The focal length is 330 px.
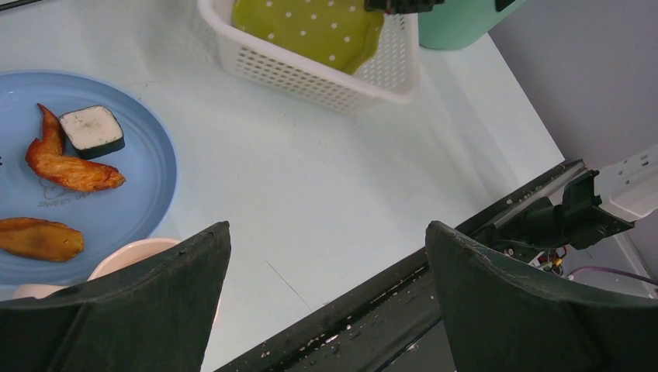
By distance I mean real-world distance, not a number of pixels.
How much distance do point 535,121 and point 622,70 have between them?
0.166 meters

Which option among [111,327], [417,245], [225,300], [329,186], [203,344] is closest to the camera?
[111,327]

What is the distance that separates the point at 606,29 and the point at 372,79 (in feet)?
1.720

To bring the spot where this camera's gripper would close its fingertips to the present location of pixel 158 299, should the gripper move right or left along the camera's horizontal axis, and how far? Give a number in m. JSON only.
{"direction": "left", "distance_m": 0.044}

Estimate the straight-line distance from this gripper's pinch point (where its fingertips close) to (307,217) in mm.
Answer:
256

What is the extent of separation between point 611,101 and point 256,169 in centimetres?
72.7

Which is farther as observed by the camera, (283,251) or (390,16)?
(390,16)

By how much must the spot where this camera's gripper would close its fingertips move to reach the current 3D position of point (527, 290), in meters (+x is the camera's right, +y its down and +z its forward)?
(0.045, 0.004, -0.075)

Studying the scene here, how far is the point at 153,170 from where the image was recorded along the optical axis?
0.340 meters

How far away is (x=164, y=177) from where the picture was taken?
33.6 cm

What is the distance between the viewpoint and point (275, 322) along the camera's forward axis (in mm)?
346

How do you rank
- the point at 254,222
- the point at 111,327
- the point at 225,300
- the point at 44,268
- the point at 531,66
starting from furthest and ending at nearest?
the point at 531,66 → the point at 254,222 → the point at 225,300 → the point at 44,268 → the point at 111,327

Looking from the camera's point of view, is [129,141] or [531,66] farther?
[531,66]

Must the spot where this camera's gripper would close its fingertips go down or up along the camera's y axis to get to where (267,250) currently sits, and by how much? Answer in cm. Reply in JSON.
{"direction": "down", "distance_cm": 5.2}

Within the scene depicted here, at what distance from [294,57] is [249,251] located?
21.5 centimetres

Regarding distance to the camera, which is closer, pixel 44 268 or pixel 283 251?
pixel 44 268

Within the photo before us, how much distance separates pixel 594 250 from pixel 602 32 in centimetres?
42.6

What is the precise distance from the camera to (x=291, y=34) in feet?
1.368

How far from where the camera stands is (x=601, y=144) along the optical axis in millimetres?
703

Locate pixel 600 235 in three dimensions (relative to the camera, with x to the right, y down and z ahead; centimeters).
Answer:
(36.4, 6.6, 44.6)

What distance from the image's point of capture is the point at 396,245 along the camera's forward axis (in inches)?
17.61

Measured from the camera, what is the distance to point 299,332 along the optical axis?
13.93 inches

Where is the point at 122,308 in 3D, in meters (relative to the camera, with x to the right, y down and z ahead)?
(-0.046, 0.026, 0.072)

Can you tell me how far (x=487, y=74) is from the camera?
0.703 metres

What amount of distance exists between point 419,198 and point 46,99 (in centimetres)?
45.2

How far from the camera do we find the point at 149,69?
0.379 meters

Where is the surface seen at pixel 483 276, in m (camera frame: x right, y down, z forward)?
(0.043, 0.025, 0.093)
